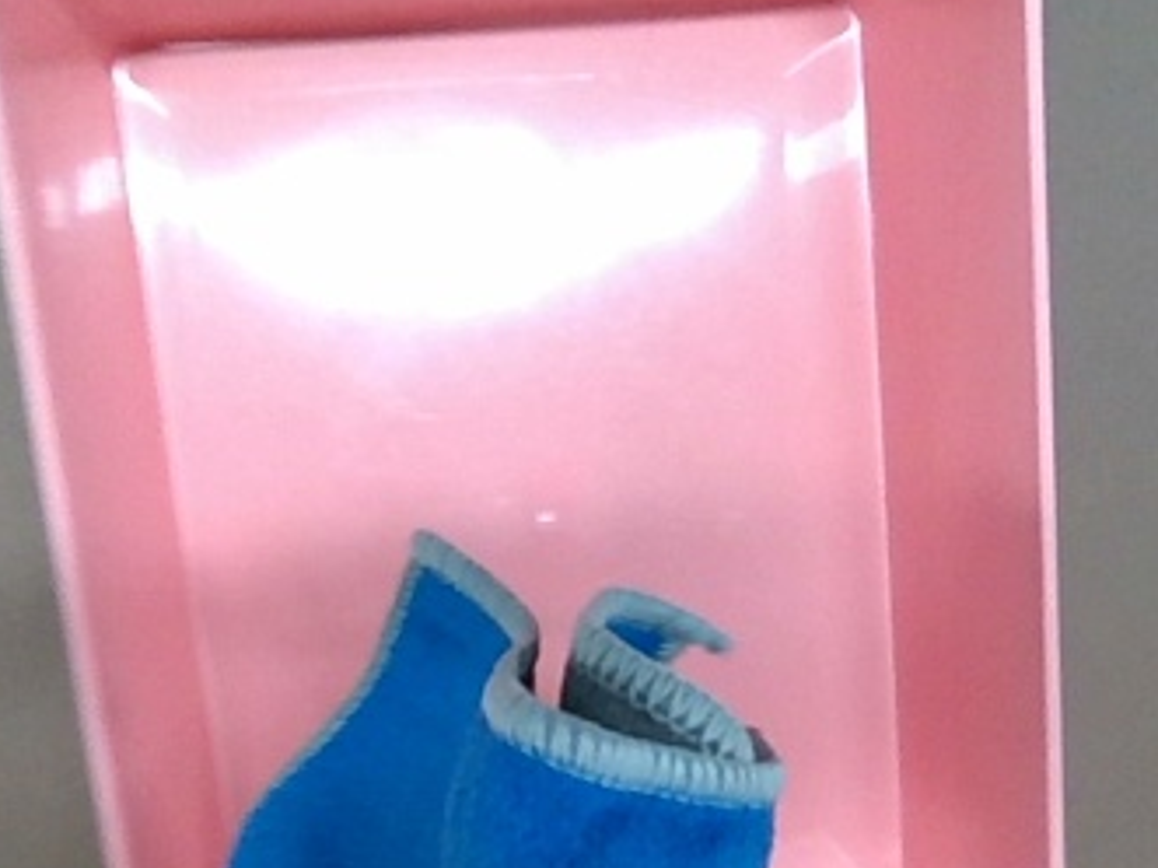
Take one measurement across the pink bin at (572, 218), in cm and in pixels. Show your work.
Real span ~ 24.0 cm
Edge pixels: (53, 537), (1052, 489)
Apparent span = sqrt((1052 - 53)**2 + (537 - 489)**2) = 1000 px
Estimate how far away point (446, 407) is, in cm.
40.6
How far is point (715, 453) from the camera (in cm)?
42.2
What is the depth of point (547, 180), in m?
0.398
